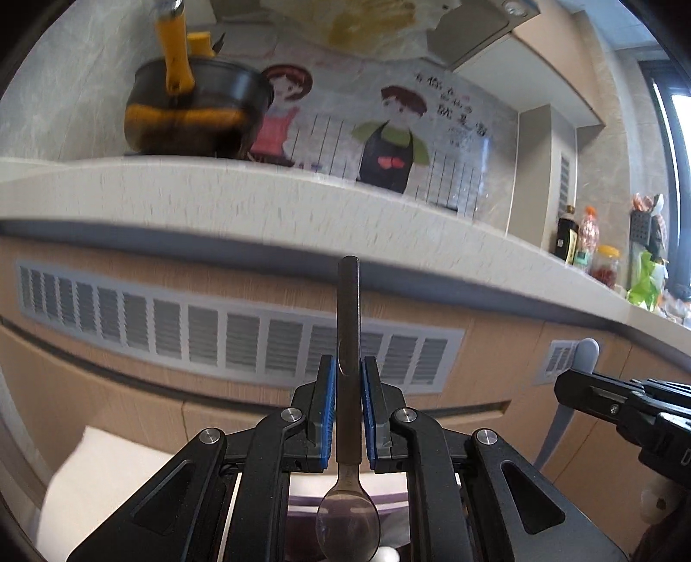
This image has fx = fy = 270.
What's the front-to-back distance from the metal spoon located at 348,432 to the spot at pixel 157,290, relative to the camera? Roughly is fine. Tell me briefly. 9cm more distance.
Which of these is closer to the viewer: the spot at pixel 477,374 or the spot at pixel 491,285? Answer in a sentence. It looks like the spot at pixel 491,285 is nearer.
Which sits closer to the camera, the spot at pixel 390,497 or the spot at pixel 398,96, in this frame? Answer in a sentence. That's the spot at pixel 390,497.
Estimate the camera's range to the spot at pixel 325,479. Roughly is fine. Tell me briefly. Close to 27cm.
